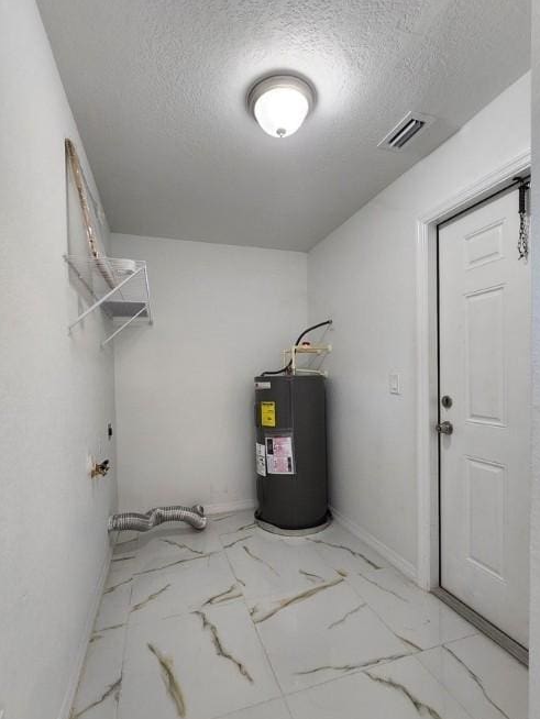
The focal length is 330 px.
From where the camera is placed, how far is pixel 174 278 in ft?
9.28

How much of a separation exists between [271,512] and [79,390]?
67.0 inches

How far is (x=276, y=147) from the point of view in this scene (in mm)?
1786

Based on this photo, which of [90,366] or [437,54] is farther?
[90,366]

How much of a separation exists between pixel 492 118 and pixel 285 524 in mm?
2588

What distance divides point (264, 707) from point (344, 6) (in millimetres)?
2374

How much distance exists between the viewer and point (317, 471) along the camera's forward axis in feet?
8.25

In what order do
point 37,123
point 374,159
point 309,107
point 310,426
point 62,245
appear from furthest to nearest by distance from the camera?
point 310,426, point 374,159, point 309,107, point 62,245, point 37,123

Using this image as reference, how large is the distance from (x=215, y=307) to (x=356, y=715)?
262cm

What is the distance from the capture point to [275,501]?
2461 mm

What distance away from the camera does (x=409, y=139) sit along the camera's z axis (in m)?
1.75

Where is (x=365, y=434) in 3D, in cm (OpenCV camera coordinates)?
(68, 55, 234)

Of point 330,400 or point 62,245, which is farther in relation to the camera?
point 330,400

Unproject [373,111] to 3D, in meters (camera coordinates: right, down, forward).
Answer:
(0.45, -1.08, 1.57)

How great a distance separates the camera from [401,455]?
1999 mm

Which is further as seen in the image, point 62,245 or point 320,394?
point 320,394

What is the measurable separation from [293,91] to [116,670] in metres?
2.43

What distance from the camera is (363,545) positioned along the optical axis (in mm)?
2247

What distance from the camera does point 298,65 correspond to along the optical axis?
4.39ft

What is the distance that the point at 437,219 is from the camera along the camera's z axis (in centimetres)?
185

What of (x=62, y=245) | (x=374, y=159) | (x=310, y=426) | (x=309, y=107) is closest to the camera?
(x=62, y=245)

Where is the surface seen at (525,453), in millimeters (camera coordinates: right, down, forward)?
(1092, 412, 1425)

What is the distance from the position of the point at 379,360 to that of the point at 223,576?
65.5 inches
